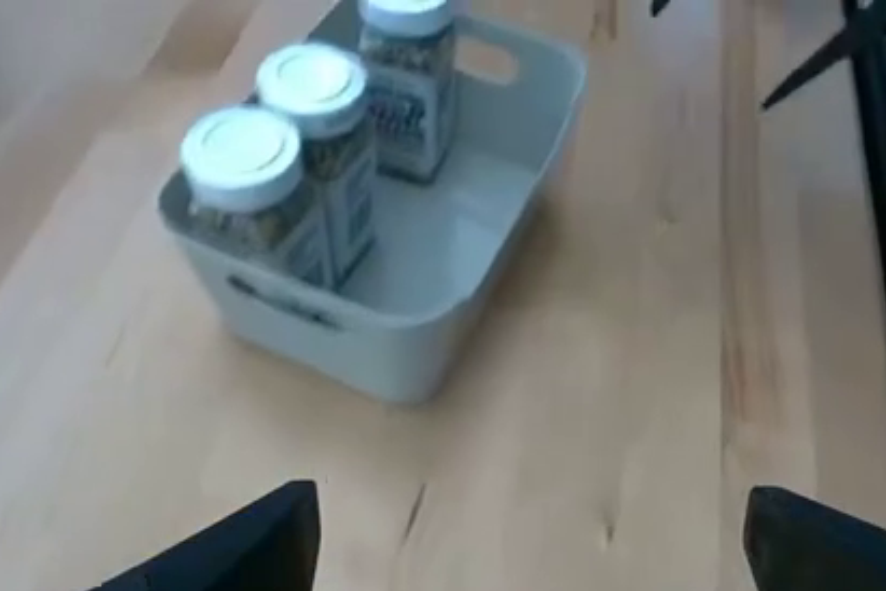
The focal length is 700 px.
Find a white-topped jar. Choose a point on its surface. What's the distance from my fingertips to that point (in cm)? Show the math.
Where the fingertips would meet: at (517, 517), depth ≈ 11.0 cm
White-topped jar: at (257, 212), depth ≈ 27.1 cm
Ahead = object depth − fingertip depth = 27.1 − 11.0 = 16.1 cm
Right of the fingertips ≈ -8.6 cm
Down from the fingertips ≈ -9.0 cm
Distance = √(ahead² + right² + down²) = √(16.1² + (-8.6)² + (-9.0)²) = 20.4 cm
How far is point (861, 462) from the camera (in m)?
0.340
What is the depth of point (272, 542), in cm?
8.6
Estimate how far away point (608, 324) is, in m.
0.372
